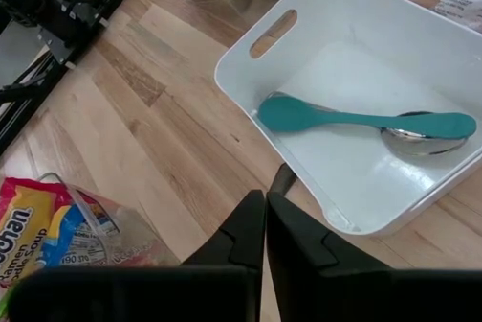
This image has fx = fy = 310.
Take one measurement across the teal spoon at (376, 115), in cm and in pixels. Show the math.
Physical size ~ 17.7 cm
Opposite edges: (258, 111), (474, 120)
Size in the image = sqrt((474 - 258)**2 + (120 - 111)**2) = 216 px
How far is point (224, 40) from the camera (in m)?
0.416
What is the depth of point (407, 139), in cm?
23.7
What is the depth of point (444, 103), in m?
0.247
